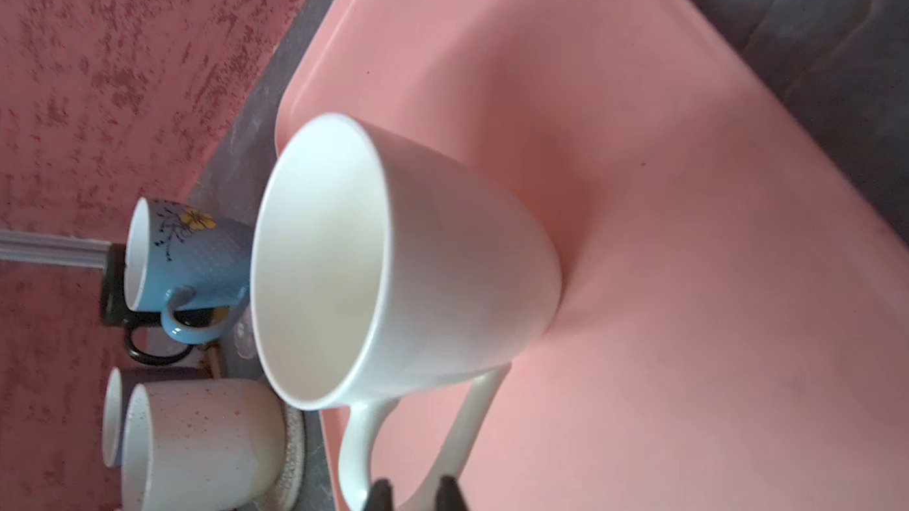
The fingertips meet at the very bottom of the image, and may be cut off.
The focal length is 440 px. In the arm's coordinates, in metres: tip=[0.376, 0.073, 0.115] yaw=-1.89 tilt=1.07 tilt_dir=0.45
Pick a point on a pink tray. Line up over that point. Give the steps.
Pink tray: at (760, 439)
Spot straight below the gripper: (621, 447)
Offset right in the image ≈ 0.041 m
Offset up in the image ≈ 0.007 m
Image right, in the arm's axes = (cos(yaw), sin(yaw)) = (cos(-1.89), sin(-1.89)) = (-0.314, -0.949)
Image up, in the arm's axes = (-sin(yaw), cos(yaw)) = (0.949, -0.314)
Move = offset right × image right + offset up × image up = 0.041 × (-0.314, -0.949) + 0.007 × (0.949, -0.314) = (-0.006, -0.041) m
New position = tip + move = (0.376, 0.073) + (-0.006, -0.041) = (0.370, 0.032) m
Length of the move = √((-0.006)² + (-0.041)²) = 0.041 m
Lined up already (within 0.02 m)? 0.041 ≥ 0.02, so no
